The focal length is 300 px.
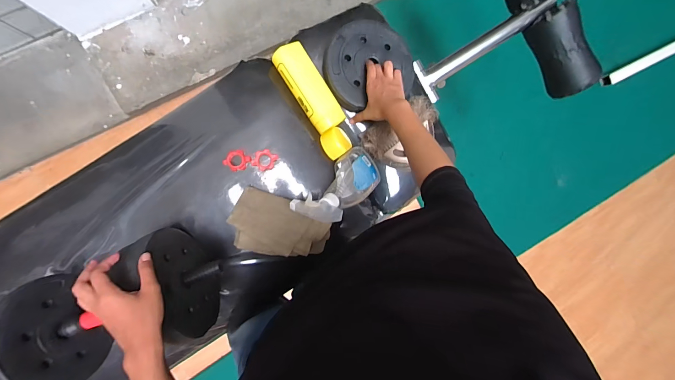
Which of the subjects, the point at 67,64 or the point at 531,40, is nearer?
the point at 531,40

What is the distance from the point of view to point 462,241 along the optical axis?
1.014 ft

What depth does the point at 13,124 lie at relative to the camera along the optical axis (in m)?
1.07

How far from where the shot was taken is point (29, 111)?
3.535 ft

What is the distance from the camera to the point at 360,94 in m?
0.62

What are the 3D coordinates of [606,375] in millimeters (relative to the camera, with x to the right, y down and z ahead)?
(1394, 958, 1575)

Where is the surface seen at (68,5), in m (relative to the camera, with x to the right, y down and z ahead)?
(-0.822, -0.564, 0.932)

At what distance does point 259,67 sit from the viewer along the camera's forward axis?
63.3cm

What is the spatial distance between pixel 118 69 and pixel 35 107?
0.32 meters

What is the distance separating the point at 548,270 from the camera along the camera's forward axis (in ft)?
4.75

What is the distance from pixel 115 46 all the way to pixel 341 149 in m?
1.01

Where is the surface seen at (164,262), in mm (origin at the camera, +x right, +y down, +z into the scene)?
(-278, 116, 488)

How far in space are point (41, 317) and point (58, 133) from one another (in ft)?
3.07

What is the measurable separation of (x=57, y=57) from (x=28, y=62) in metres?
0.09

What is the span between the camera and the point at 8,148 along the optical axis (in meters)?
1.08

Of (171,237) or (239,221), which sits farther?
(239,221)

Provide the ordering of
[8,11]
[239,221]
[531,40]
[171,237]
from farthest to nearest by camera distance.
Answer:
1. [8,11]
2. [531,40]
3. [239,221]
4. [171,237]

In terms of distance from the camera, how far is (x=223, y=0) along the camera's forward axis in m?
1.13

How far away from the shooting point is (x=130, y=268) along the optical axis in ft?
1.44

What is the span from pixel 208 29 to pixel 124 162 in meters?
0.75

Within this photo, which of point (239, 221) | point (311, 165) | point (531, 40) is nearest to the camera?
point (239, 221)

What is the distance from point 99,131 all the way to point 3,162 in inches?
12.89

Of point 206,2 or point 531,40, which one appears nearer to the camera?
point 531,40
